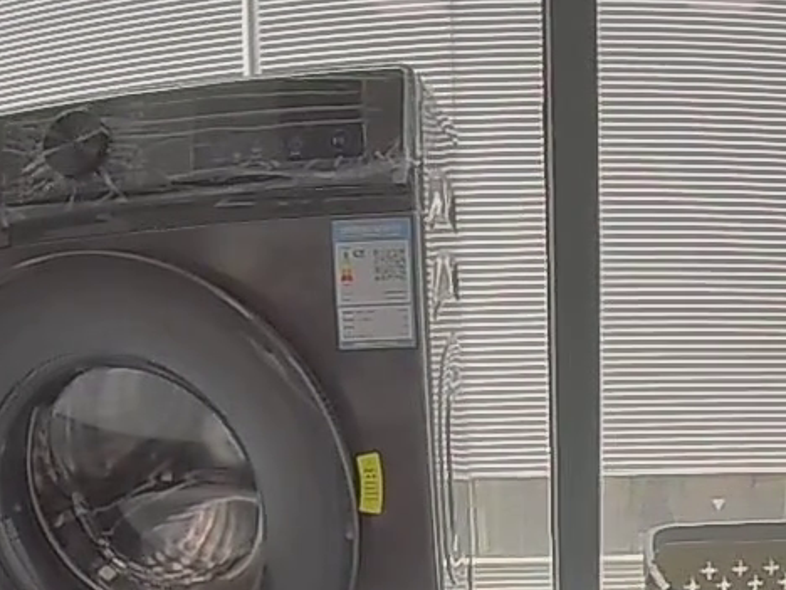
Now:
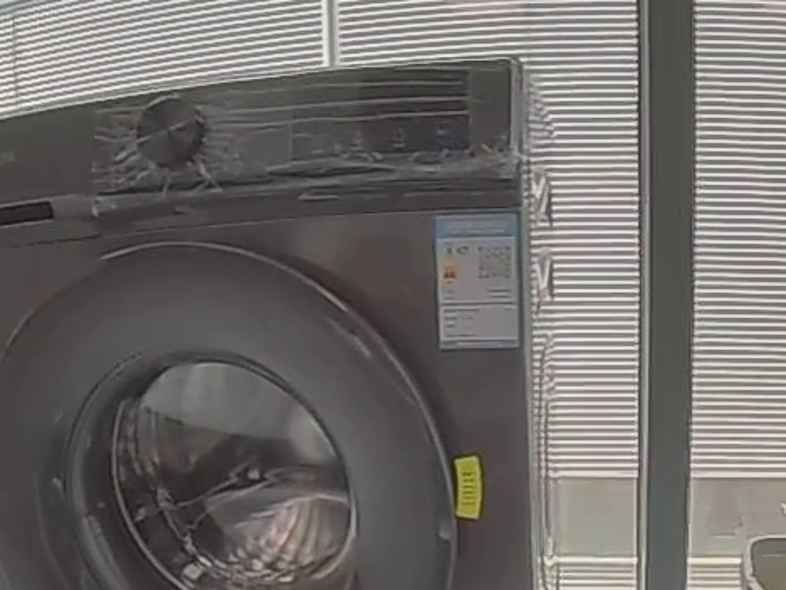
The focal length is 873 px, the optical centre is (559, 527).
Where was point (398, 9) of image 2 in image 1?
[321, 10]
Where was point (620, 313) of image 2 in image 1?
[532, 314]
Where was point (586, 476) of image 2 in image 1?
[502, 475]
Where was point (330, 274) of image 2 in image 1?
[233, 280]
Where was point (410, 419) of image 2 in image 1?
[312, 420]
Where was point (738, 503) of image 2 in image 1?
[668, 500]
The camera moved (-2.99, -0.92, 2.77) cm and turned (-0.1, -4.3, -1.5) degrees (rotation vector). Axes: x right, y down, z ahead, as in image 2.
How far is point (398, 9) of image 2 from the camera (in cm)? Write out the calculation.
Match in image 1: (321, 10)
Lens distortion: too large to triangulate
Depth: about 120.4 cm
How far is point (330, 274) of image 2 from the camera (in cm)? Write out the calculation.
Match in image 1: (233, 280)
Lens distortion: too large to triangulate
Depth: about 69.0 cm
